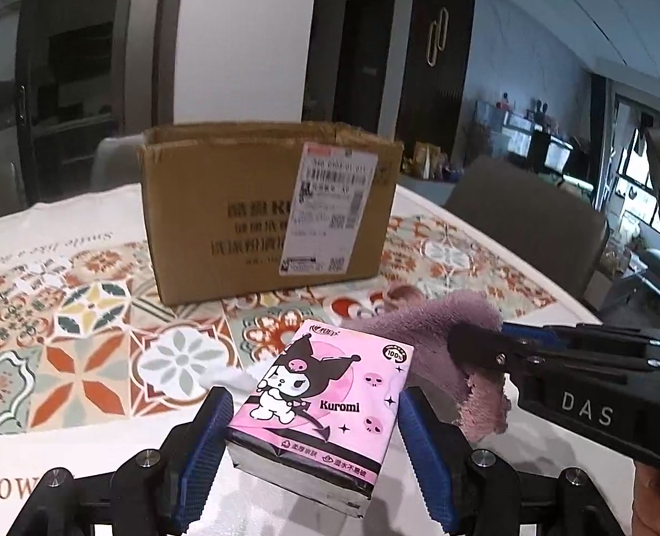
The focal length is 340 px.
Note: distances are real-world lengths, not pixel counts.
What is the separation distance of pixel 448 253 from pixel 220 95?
4.118ft

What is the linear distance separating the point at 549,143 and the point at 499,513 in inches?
163.68

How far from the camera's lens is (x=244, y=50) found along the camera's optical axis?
1.205 metres

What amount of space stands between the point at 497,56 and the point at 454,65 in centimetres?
62.9

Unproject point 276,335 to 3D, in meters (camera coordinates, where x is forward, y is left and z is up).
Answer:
(0.276, 0.045, -0.056)

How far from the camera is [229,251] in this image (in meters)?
0.283

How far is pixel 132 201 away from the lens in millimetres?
533

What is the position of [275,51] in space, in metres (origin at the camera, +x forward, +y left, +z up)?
(1.261, 0.224, 0.968)

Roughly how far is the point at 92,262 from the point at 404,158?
100.48 inches

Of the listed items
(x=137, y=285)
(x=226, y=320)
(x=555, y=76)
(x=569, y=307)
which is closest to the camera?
(x=226, y=320)

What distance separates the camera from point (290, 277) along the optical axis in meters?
0.326

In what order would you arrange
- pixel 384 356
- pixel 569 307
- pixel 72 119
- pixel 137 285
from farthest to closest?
pixel 72 119 → pixel 569 307 → pixel 137 285 → pixel 384 356

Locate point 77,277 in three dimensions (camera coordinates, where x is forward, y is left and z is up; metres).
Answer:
(0.312, 0.290, -0.002)

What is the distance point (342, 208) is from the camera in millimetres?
308

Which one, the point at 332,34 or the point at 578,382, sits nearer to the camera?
the point at 578,382

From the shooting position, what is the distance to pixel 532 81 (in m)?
2.777

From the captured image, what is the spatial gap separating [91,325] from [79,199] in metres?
0.454

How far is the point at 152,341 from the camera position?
0.247m

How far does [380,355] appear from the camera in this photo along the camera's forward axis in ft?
0.437

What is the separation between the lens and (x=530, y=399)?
0.333 ft

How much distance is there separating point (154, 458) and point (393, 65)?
2.965m

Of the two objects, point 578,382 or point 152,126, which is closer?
point 578,382
